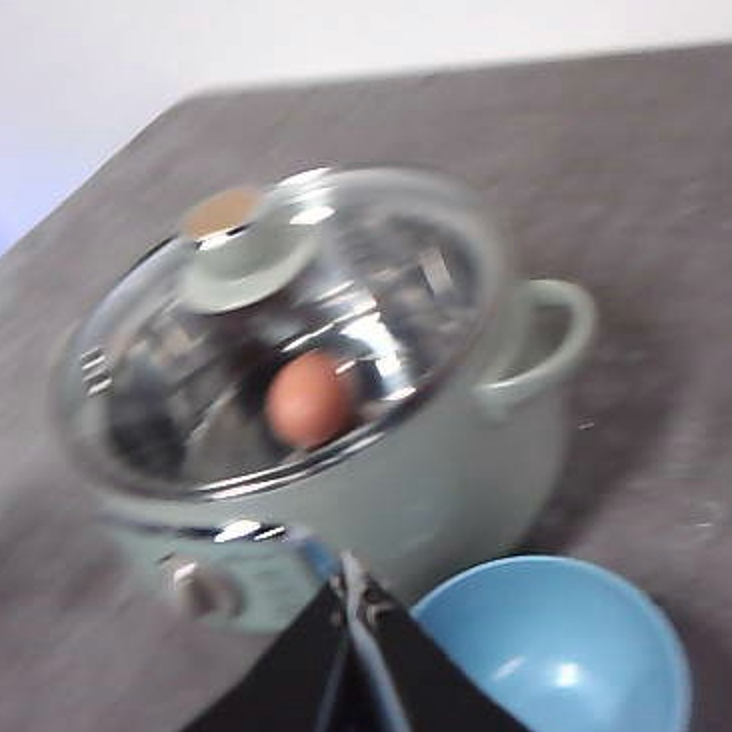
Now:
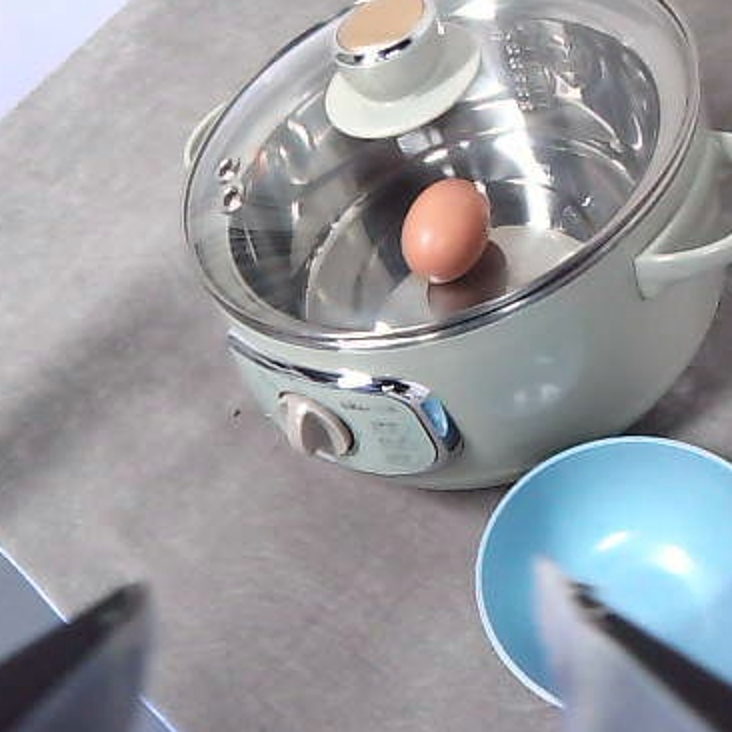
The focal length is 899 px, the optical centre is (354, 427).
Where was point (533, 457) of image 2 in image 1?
[417, 591]
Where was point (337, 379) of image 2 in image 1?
[215, 534]
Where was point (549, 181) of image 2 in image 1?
[402, 351]
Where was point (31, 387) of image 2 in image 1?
out of view
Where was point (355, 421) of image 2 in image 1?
[238, 574]
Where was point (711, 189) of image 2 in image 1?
[535, 326]
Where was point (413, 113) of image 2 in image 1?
[263, 285]
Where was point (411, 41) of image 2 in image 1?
[254, 224]
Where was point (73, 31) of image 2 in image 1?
out of view
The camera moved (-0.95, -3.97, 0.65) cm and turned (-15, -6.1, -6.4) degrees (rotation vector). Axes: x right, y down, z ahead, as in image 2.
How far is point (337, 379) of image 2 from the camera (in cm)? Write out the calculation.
In image 1: (215, 534)
Lens distortion: small
With the camera's turn undone = (215, 534) rotated by (15, 6.1, 6.4) degrees = (314, 287)
Shift in y = 287 - 379 = -92 px
Pixels from centre = 287 - 427 = -140 px
Depth = (focal length * move down - pixels from centre * move ahead) / shift = (899 * (-3.97) - (-140) * 0.65) / (-92) = (-3569.03 - (-91)) / (-92) = -3478.03 / (-92) = 37.8 cm
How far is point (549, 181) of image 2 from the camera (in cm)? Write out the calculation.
In image 1: (402, 351)
Lens distortion: small
With the camera's turn undone = (402, 351) rotated by (15, 6.1, 6.4) degrees = (528, 113)
Shift in y = 113 - 181 = -68 px
Pixels from centre = 113 - 427 = -314 px
Depth = (focal length * move down - pixels from centre * move ahead) / shift = (899 * (-3.97) - (-314) * 0.65) / (-68) = (-3569.03 - (-204.1)) / (-68) = -3364.93 / (-68) = 49.5 cm
